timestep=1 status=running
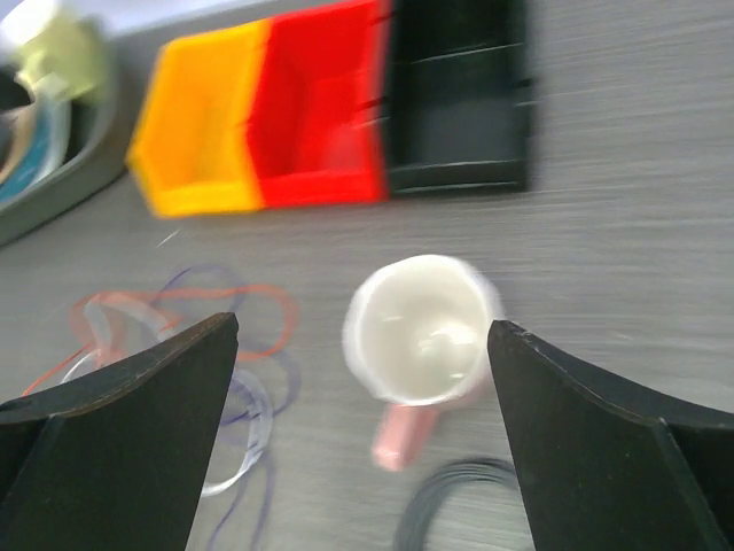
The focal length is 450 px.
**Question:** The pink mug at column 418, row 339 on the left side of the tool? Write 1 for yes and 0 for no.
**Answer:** 0

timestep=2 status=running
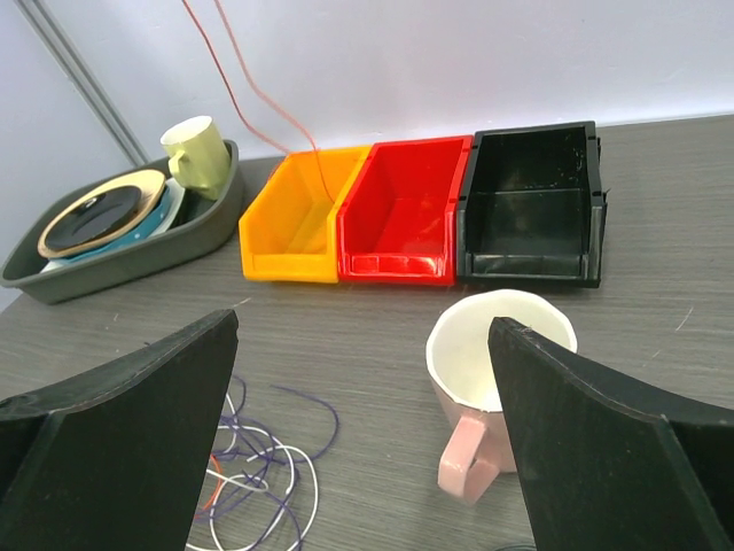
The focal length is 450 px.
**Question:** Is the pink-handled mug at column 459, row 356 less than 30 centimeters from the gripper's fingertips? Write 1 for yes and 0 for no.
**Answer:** 1

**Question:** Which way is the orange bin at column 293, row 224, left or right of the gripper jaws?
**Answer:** left

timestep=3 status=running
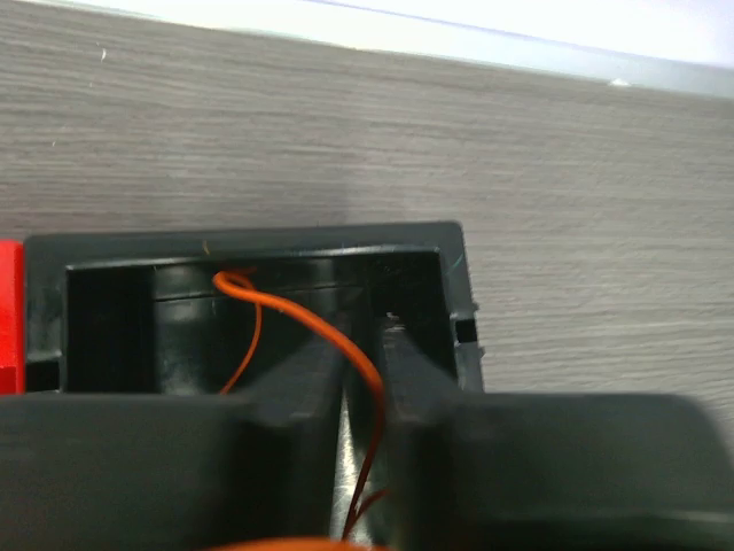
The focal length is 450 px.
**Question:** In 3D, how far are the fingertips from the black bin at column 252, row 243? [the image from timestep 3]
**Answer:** 4.7 centimeters

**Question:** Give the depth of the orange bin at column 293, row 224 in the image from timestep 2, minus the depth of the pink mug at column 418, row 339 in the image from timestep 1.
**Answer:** 27.2 centimeters

